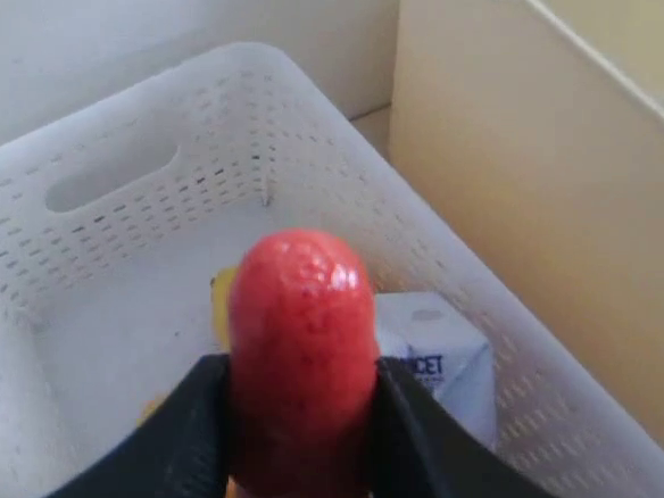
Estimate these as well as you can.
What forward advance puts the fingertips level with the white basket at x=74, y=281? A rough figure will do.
around 5 in

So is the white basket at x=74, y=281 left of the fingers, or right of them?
left

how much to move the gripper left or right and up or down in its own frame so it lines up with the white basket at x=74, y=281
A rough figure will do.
left: 4 in; down: 1 in

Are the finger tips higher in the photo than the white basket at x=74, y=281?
no

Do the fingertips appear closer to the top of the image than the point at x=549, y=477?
yes

